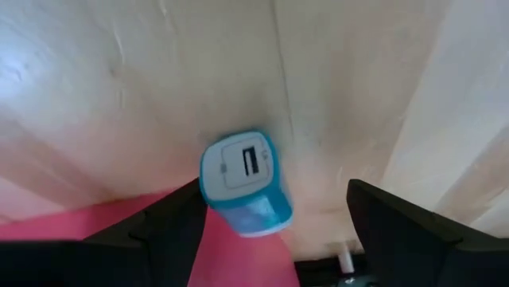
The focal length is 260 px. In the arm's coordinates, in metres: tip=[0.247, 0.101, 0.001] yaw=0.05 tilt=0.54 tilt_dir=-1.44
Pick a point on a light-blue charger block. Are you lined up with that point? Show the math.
Light-blue charger block: pixel (242, 183)
Going straight down, the gripper lands at: (279, 188)
Error right in the picture ≈ -0.015 m
Error up in the picture ≈ 0.022 m
Picture right, in the arm's axes = (cos(yaw), sin(yaw)) = (cos(0.05), sin(0.05)) = (0.999, 0.050)
Picture up, in the arm's axes = (-sin(yaw), cos(yaw)) = (-0.050, 0.999)
Move = error right × picture right + error up × picture up = -0.015 × (0.999, 0.050) + 0.022 × (-0.050, 0.999) = (-0.016, 0.021) m
New position = tip + move = (0.247, 0.101) + (-0.016, 0.021) = (0.231, 0.122) m
Distance to move = √((-0.016)² + 0.021²) = 0.026 m
Lined up (within 0.02 m)? 0.026 ≥ 0.02, so no
